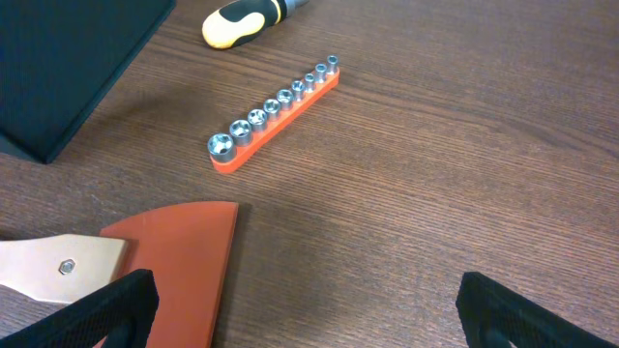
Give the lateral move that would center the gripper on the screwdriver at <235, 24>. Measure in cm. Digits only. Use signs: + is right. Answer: -5.5
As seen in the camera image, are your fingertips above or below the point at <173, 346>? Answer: above
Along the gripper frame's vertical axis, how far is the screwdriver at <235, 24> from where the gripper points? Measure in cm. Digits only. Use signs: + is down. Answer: -7.5
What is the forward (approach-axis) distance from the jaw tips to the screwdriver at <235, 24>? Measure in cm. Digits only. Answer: 19.0
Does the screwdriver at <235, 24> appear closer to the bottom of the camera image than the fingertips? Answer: no
